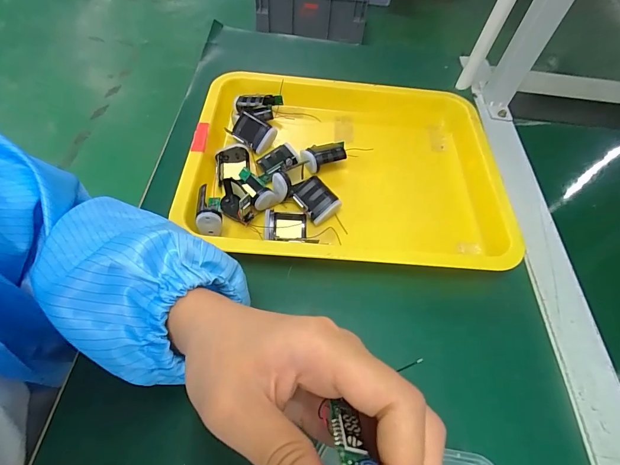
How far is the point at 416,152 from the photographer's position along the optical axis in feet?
1.443

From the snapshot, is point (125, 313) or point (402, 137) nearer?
point (125, 313)

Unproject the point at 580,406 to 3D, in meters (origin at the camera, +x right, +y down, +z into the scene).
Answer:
(0.217, 0.140, 0.282)

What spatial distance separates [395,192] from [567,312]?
204 mm

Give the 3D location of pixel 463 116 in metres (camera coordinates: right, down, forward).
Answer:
(0.193, -0.146, 0.443)

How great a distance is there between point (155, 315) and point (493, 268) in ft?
0.915

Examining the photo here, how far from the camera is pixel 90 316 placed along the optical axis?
0.192 metres

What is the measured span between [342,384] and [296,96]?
400 mm

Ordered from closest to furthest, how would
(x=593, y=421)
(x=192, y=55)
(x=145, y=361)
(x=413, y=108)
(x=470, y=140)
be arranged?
(x=145, y=361) → (x=593, y=421) → (x=470, y=140) → (x=413, y=108) → (x=192, y=55)

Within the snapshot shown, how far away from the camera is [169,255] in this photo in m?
0.209

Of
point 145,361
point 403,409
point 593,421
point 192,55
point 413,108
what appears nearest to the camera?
point 403,409

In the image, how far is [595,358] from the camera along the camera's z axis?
30.4cm

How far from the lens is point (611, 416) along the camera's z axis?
11.00 inches

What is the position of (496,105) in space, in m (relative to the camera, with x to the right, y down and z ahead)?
(0.264, -0.179, 0.497)

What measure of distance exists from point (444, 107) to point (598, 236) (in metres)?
0.631

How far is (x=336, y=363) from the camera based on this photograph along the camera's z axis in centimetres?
12.9

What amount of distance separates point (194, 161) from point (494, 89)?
1.415 ft

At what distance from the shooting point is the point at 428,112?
18.00 inches

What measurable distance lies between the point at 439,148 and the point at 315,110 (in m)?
0.165

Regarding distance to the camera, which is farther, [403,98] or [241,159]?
[403,98]

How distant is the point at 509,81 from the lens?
48.9 cm

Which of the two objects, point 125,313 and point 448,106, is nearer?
point 125,313

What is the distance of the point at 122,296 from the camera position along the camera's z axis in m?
0.201
